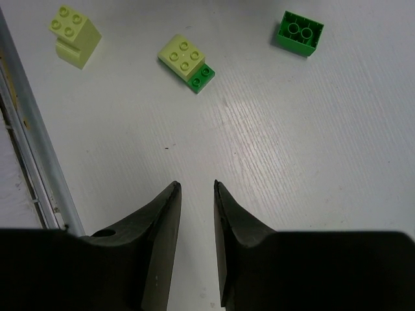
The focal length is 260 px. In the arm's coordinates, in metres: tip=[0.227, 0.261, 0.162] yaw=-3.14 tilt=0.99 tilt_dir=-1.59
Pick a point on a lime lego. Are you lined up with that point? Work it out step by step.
Lime lego: at (76, 36)
Spot straight below the gripper: (198, 185)
Offset right in the image ≈ -0.132 m
Offset up in the image ≈ 0.157 m
Image right, in the arm's axes = (cos(yaw), sin(yaw)) = (cos(-3.14), sin(-3.14)) = (-1.000, -0.002)
Image up, in the arm's axes = (-sin(yaw), cos(yaw)) = (0.002, -1.000)
Move = offset right × image right + offset up × image up = -0.132 × (-1.000, -0.002) + 0.157 × (0.002, -1.000) = (0.132, -0.157) m
New position = tip + move = (0.227, 0.261) + (0.132, -0.157) = (0.359, 0.104) m
Length of the move = √(0.132² + (-0.157)²) = 0.205 m
Lined up (within 0.02 m)? 0.205 ≥ 0.02, so no
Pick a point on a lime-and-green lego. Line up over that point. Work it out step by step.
Lime-and-green lego: at (186, 61)
Spot straight below the gripper: (198, 185)
Offset right in the image ≈ -0.014 m
Offset up in the image ≈ 0.133 m
Image right, in the arm's axes = (cos(yaw), sin(yaw)) = (cos(-3.14), sin(-3.14)) = (-1.000, -0.002)
Image up, in the arm's axes = (-sin(yaw), cos(yaw)) = (0.002, -1.000)
Move = offset right × image right + offset up × image up = -0.014 × (-1.000, -0.002) + 0.133 × (0.002, -1.000) = (0.014, -0.133) m
New position = tip + move = (0.227, 0.261) + (0.014, -0.133) = (0.241, 0.128) m
Length of the move = √(0.014² + (-0.133)²) = 0.134 m
Lined up before moving (within 0.02 m)? 0.134 ≥ 0.02, so no
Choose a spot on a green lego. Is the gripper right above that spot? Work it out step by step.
Green lego: at (298, 32)
Spot straight below the gripper: (198, 185)
Offset right in the image ≈ 0.113 m
Offset up in the image ≈ 0.177 m
Image right, in the arm's axes = (cos(yaw), sin(yaw)) = (cos(-3.14), sin(-3.14)) = (-1.000, -0.002)
Image up, in the arm's axes = (-sin(yaw), cos(yaw)) = (0.002, -1.000)
Move = offset right × image right + offset up × image up = 0.113 × (-1.000, -0.002) + 0.177 × (0.002, -1.000) = (-0.113, -0.177) m
New position = tip + move = (0.227, 0.261) + (-0.113, -0.177) = (0.114, 0.084) m
Length of the move = √((-0.113)² + (-0.177)²) = 0.210 m
Lined up (within 0.02 m)? 0.210 ≥ 0.02, so no
